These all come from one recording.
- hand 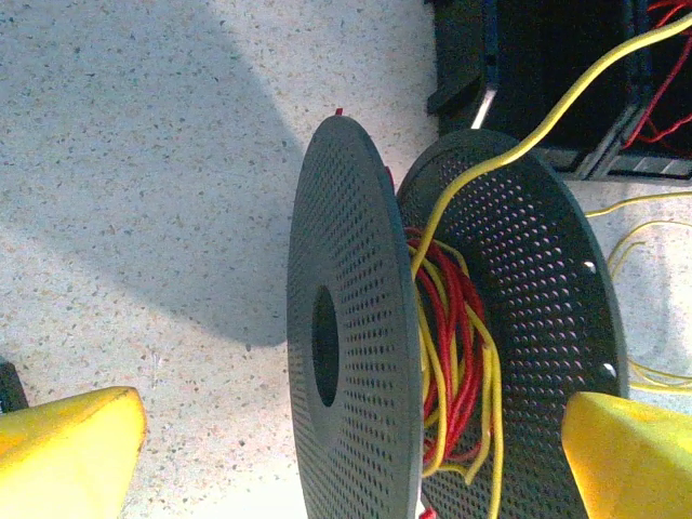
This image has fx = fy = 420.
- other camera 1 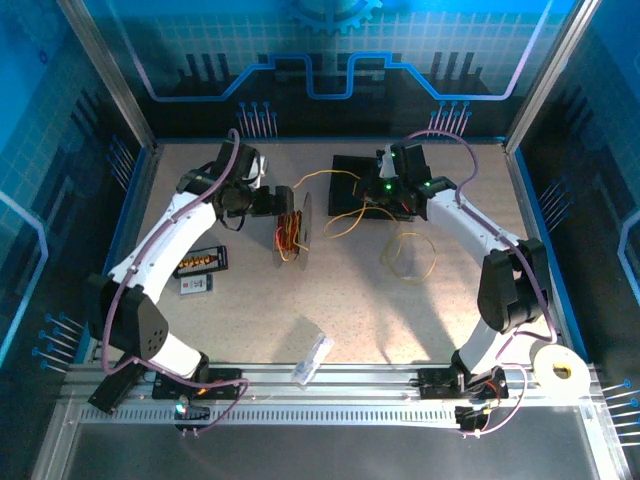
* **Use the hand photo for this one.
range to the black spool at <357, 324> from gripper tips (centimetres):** 4
